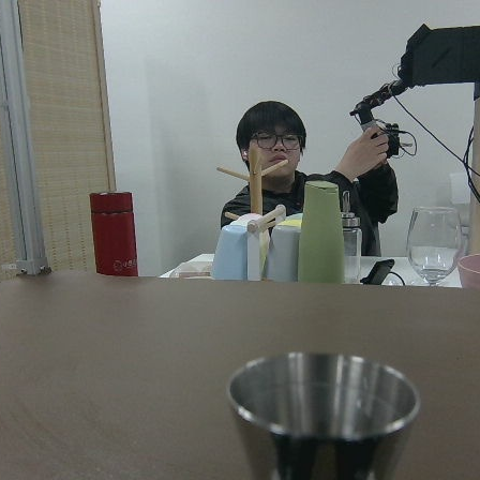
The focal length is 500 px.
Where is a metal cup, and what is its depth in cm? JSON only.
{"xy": [323, 423], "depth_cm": 14.0}
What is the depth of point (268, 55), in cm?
244.6
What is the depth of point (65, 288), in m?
0.68
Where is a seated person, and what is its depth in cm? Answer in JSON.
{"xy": [270, 145], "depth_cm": 142.0}
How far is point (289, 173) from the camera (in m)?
1.47
